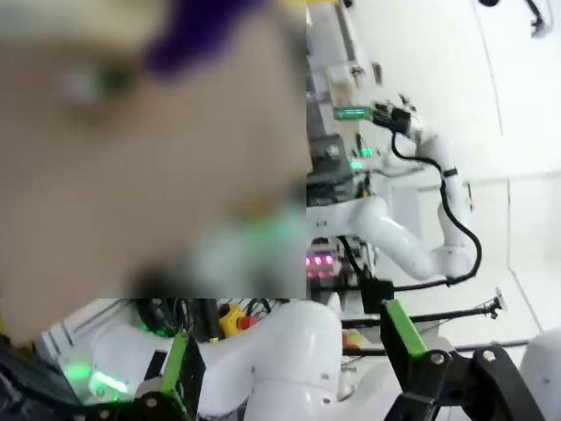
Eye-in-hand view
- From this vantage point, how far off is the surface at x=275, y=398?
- 0.36 meters
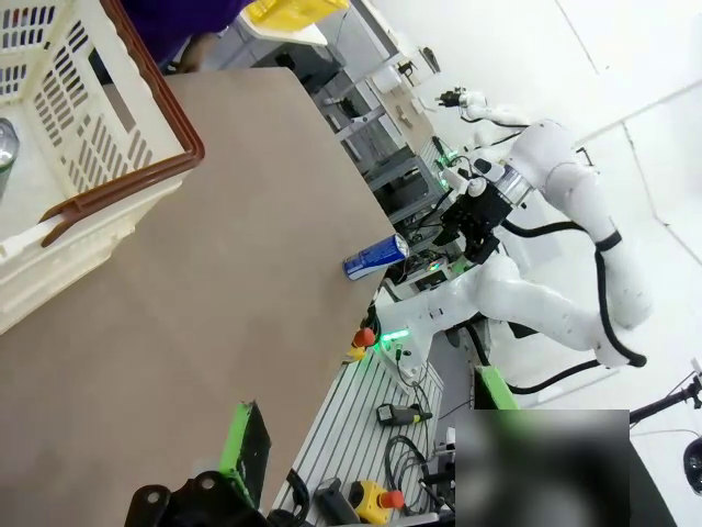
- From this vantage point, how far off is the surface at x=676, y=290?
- 2.90 meters
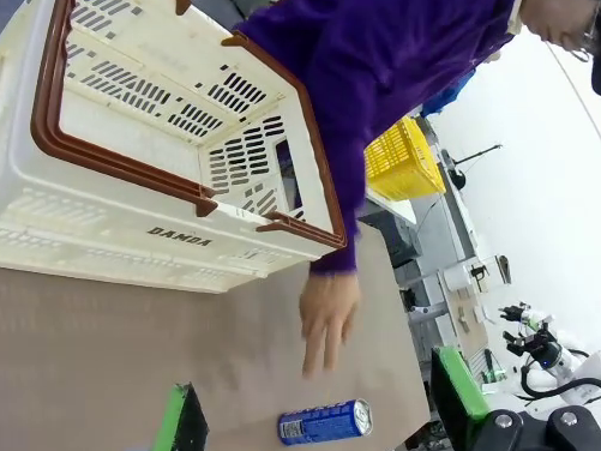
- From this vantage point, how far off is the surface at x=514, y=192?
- 4.29 meters
